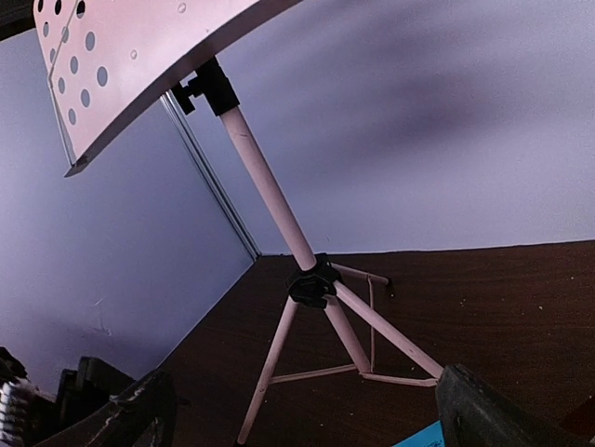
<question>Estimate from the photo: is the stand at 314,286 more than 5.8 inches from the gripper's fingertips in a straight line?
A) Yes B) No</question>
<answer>A</answer>
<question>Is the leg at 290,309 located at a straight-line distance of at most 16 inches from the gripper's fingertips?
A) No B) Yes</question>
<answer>B</answer>
